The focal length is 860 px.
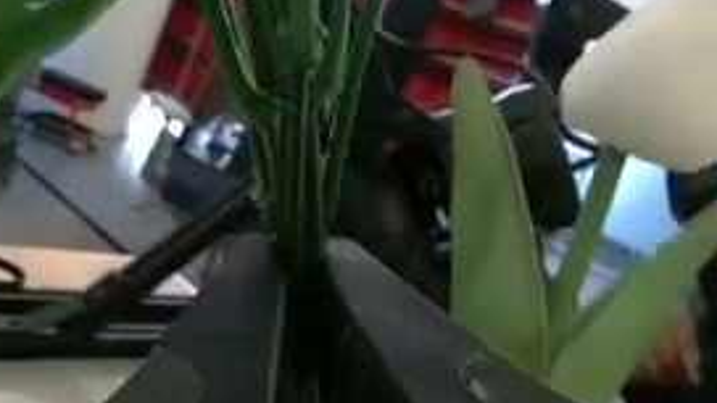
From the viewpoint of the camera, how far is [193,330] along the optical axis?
0.080 metres

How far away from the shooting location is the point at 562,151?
1.532 ft

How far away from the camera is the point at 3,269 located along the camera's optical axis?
0.604 m

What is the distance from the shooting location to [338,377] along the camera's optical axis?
88 millimetres

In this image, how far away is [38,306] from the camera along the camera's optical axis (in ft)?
1.927

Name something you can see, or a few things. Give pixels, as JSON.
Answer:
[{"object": "white tulip", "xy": [678, 61]}]

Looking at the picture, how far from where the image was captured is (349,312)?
0.086m

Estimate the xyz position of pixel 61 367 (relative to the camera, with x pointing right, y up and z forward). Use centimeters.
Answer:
(-20.4, -11.4, 57.1)

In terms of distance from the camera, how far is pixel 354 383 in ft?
0.271

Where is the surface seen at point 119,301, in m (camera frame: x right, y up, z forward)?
(-0.167, -0.070, 0.586)

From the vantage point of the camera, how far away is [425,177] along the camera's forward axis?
475 millimetres
